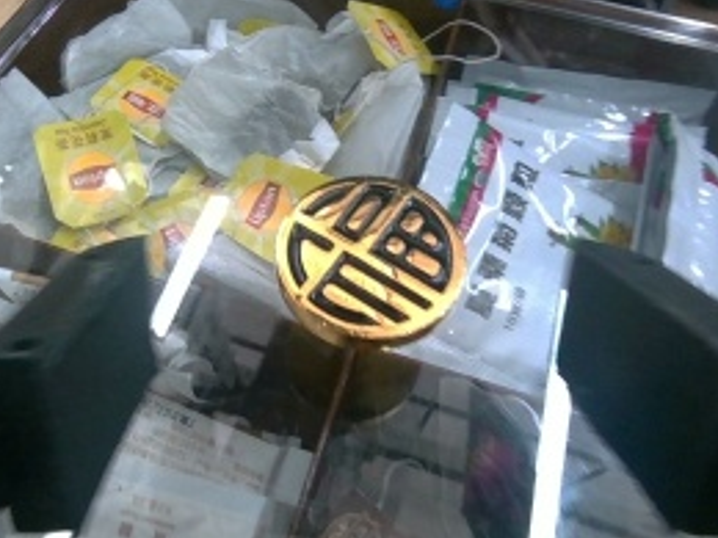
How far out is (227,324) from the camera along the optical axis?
0.459 feet

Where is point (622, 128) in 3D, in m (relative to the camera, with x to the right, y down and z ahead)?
(0.083, -0.045, 0.197)

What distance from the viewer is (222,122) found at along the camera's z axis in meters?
0.175

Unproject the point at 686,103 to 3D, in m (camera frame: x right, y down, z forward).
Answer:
(0.104, -0.053, 0.201)

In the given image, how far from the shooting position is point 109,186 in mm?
169

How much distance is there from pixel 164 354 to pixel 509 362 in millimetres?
81

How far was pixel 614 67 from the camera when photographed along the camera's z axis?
0.655ft

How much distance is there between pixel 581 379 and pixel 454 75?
0.135 m

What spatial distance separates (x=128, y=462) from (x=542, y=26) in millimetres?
175

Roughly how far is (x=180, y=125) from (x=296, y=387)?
0.280 feet

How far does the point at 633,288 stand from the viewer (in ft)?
0.287

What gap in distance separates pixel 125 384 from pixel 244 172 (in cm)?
9.0

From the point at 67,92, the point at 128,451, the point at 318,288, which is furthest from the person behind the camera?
the point at 67,92

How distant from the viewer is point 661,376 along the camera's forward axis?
0.082m

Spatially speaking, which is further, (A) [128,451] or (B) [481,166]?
(B) [481,166]

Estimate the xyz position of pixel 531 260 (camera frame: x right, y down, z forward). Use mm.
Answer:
(43, -2, 156)

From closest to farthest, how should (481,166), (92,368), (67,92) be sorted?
(92,368) → (481,166) → (67,92)

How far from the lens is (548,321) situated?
15.4cm

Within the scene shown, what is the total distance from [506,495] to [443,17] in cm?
14.7

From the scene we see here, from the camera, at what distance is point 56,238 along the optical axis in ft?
0.532

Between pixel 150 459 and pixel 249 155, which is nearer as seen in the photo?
pixel 150 459

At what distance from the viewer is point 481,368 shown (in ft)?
0.460
